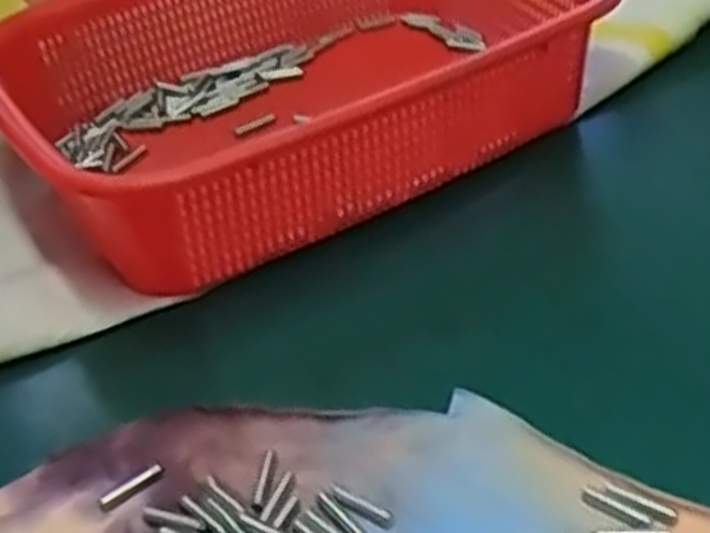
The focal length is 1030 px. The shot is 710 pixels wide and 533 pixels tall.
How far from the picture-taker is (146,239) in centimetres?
41.0

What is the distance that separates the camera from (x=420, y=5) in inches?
23.94

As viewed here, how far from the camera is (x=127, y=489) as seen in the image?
1.197ft

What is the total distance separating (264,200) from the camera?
42.2 centimetres

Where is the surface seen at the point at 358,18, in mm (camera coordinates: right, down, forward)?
(2, -149, 609)

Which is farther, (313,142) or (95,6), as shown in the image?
(95,6)

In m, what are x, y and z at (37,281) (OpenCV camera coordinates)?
(-0.138, 0.007, 0.453)

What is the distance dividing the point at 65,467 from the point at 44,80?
0.778 feet

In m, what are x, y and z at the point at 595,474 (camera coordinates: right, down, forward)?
(0.079, 0.068, 0.343)

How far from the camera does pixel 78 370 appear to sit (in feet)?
1.437

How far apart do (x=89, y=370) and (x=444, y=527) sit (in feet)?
0.586

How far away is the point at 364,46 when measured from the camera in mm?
593

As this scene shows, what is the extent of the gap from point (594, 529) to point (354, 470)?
8.2 centimetres

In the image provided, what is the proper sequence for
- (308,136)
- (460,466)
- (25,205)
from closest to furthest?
(460,466) → (308,136) → (25,205)

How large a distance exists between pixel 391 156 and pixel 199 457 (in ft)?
0.491

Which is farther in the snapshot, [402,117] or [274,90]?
[274,90]

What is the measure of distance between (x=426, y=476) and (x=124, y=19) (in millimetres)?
311

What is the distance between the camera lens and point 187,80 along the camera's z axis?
0.570 meters

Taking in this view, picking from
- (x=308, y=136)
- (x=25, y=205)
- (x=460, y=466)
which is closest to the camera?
(x=460, y=466)

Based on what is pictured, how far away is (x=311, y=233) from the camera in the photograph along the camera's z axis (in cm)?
44.8

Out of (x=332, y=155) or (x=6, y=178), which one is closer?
(x=332, y=155)

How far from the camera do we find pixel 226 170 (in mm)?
398
